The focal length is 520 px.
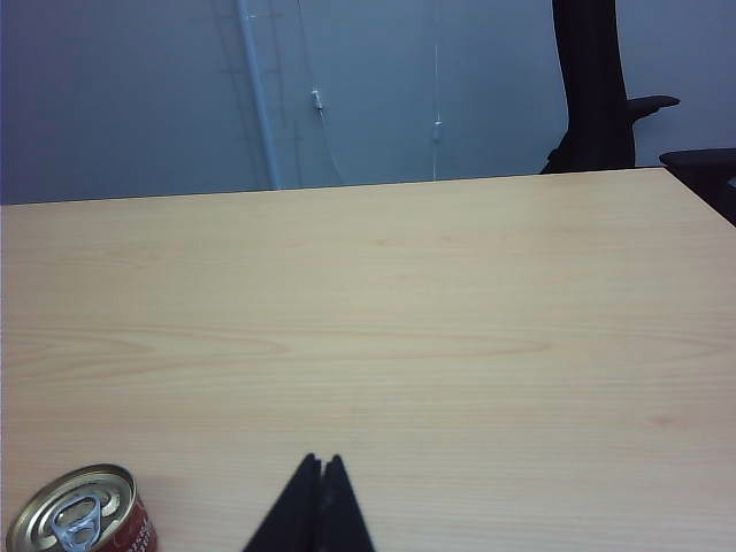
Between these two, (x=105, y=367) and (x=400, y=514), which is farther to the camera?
(x=105, y=367)

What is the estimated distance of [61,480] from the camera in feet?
0.843

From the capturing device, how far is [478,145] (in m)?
1.886

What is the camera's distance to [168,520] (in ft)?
0.911

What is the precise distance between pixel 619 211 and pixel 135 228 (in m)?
0.579

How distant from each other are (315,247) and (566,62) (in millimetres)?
992

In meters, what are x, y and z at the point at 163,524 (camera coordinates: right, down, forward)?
(-0.110, 0.131, 0.275)

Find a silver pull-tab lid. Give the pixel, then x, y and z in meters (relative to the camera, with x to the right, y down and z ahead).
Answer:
(73, 521), at (-0.136, 0.112, 0.237)

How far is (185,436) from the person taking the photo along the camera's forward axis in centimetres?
33.1

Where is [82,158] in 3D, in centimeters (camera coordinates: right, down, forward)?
(-112.4, -44.7, 202.2)

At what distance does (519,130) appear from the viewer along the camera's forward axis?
1.847m

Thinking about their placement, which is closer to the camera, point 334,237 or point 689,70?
point 334,237

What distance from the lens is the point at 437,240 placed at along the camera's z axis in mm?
553

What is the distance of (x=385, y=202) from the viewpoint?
26.16 inches

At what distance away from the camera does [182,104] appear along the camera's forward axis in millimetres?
1904

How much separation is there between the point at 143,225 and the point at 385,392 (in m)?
0.463

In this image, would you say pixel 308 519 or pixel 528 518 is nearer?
pixel 308 519

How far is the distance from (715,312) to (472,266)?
7.73 inches
